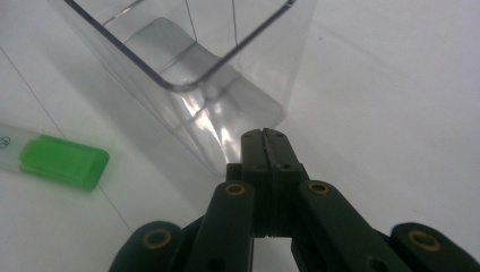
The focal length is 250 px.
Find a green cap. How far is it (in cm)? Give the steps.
Position in the image: (66, 161)
Edges: (23, 150), (102, 172)
Span in the image = sqrt((102 - 23)^2 + (172 - 150)^2) = 82 px
Real span: about 4.4 cm
Depth = focal length * real span / span in the image = 250 * 4.4 / 82 = 13.4 cm
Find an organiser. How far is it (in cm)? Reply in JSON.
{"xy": [202, 56], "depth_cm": 17.5}
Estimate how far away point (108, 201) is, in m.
0.136
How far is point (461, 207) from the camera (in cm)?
12.6
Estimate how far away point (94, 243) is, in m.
0.128
